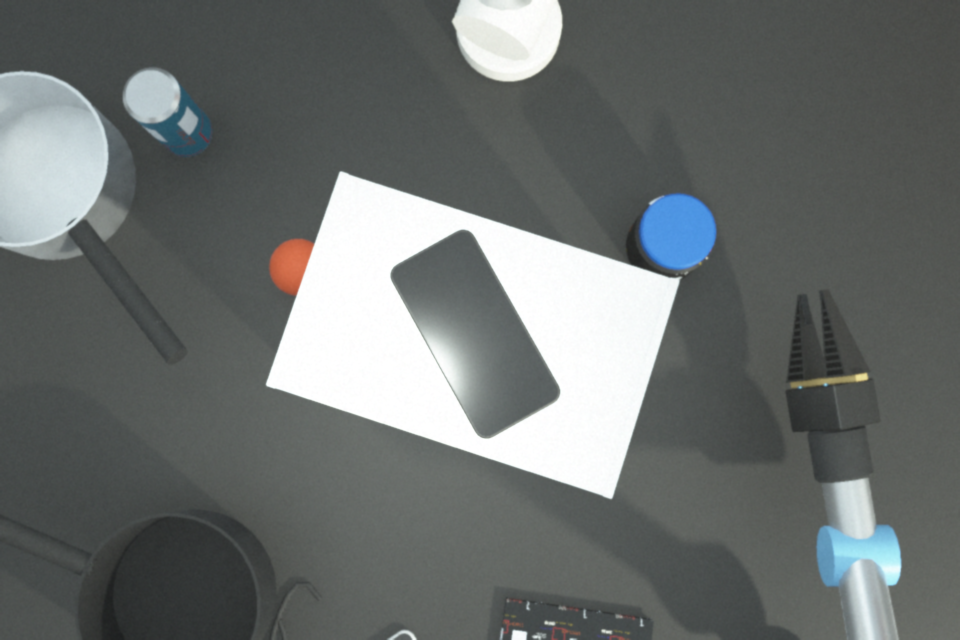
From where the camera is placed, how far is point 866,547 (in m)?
1.003

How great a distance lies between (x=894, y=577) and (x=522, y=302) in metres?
0.444

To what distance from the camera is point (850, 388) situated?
1004 millimetres

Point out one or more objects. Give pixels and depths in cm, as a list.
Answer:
- phone [475,334]: 83.6 cm
- ball [290,264]: 110.1 cm

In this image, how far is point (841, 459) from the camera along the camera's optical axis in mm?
1007

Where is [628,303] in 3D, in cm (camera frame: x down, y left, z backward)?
(-1.2, -11.1, -84.6)

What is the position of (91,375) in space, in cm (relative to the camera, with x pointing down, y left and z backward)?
(5.6, 39.5, -114.7)

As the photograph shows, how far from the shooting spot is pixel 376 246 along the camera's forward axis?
2.793 ft

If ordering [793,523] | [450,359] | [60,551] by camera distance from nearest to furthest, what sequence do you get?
[450,359] → [60,551] → [793,523]

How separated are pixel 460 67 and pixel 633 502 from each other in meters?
0.482

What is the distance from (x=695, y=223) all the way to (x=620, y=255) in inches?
4.49

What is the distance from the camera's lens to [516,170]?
3.830 ft

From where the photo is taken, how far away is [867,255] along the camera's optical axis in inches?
45.55

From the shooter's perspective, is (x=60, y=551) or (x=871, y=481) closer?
(x=60, y=551)

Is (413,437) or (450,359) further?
(413,437)

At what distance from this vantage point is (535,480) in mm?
1134

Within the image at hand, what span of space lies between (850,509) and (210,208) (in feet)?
2.264

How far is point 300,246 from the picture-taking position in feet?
3.638
